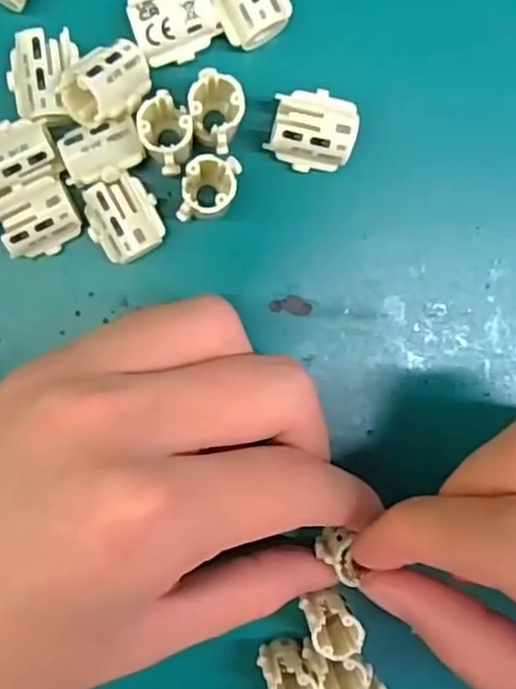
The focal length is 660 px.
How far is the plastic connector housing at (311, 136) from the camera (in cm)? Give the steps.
Opposite edges: (270, 131), (359, 131)
Actual size ≈ 2.4 cm
Size in pixels = 359 - 270 = 89 px
Distance from the camera = focal length × actual size / size in pixels = 660 × 2.4 / 89 = 17.8 cm
